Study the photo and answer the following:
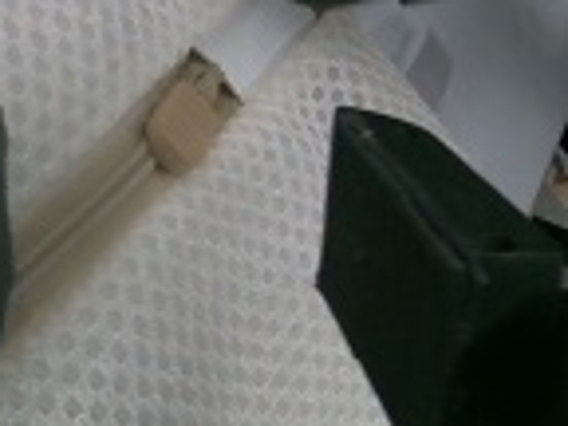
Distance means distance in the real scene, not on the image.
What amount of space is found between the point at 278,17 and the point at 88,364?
0.076 metres

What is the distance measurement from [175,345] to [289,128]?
4.7 centimetres

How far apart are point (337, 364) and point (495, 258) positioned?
9.6 cm

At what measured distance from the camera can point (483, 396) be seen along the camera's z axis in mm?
77

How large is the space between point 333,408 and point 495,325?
0.307 feet

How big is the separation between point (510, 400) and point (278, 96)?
9.5 centimetres

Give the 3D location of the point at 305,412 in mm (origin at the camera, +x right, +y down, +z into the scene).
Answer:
(3, 35, 159)

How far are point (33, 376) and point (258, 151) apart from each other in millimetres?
59

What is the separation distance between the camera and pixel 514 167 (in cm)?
24.0

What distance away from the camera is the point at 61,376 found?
0.126m

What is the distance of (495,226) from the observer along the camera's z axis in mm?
78

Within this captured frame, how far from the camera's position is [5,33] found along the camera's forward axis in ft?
0.417

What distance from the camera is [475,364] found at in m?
0.075

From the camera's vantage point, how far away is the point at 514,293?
0.242ft

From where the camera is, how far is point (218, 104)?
152mm

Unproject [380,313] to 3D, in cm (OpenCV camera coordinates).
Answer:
(0.8, 0.9, 8.7)

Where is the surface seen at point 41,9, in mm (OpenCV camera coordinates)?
(-39, -33, 132)

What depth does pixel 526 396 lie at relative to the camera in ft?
0.254
